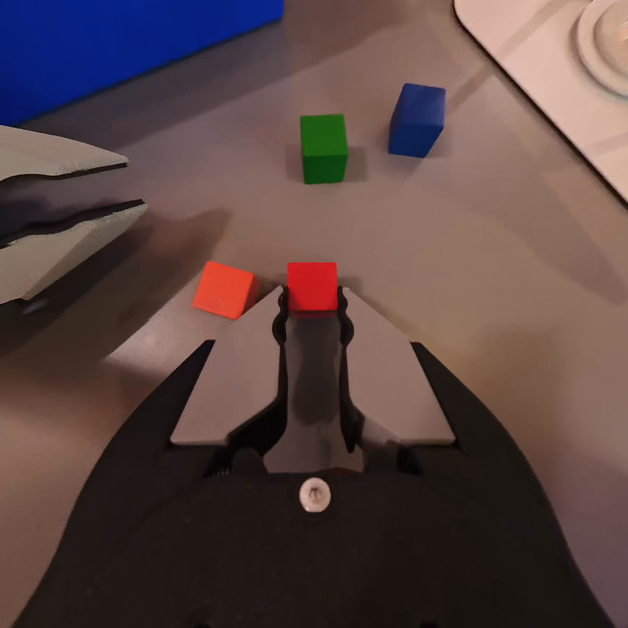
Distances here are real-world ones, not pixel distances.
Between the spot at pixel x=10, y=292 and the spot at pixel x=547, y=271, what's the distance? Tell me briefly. Just about 11.0 inches.
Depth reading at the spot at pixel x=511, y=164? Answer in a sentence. The camera is 6.9 inches from the spot at pixel x=511, y=164.
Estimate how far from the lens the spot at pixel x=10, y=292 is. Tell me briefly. 4.2 inches, roughly.
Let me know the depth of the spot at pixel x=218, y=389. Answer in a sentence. I'd estimate 3.0 inches.
